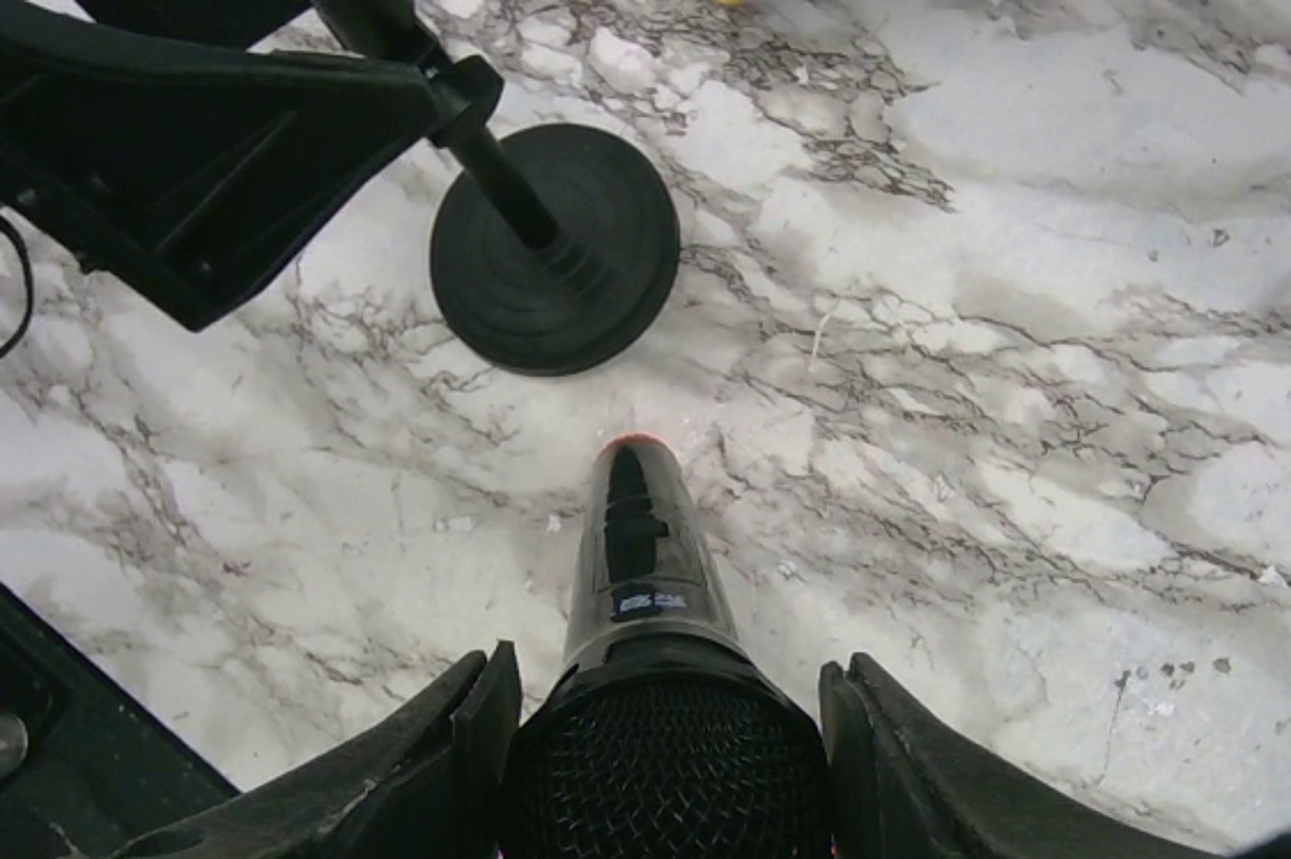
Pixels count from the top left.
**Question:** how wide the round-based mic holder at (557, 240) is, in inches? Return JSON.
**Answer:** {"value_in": 4.3}

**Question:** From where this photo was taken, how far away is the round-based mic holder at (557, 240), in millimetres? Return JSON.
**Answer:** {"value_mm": 379}

